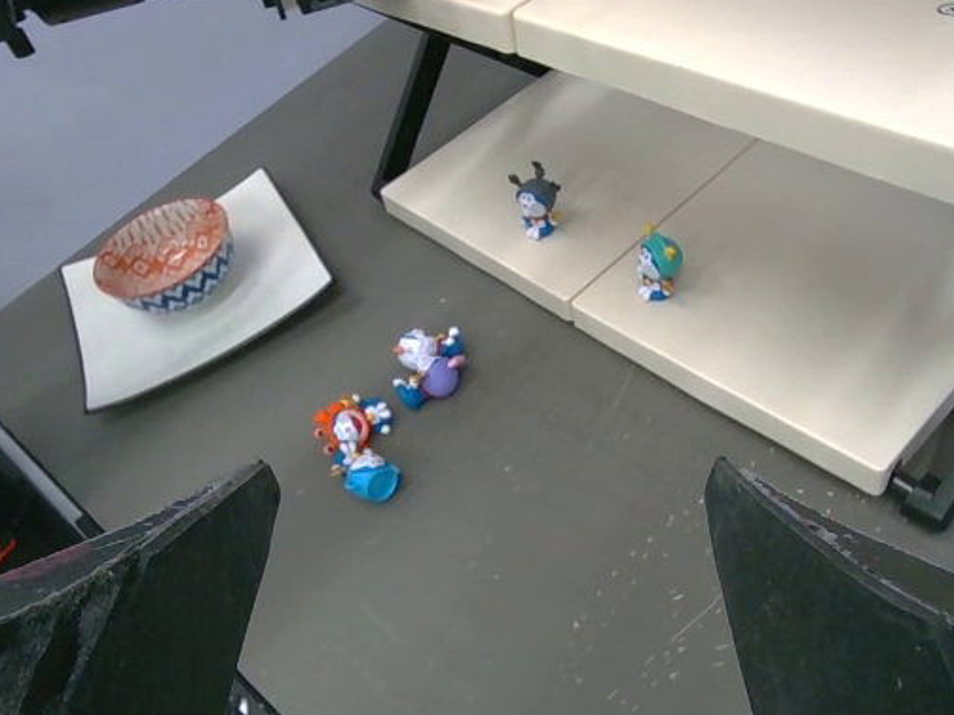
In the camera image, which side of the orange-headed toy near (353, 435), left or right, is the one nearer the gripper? Right.
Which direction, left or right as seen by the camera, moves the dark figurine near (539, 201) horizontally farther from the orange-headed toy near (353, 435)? Right.
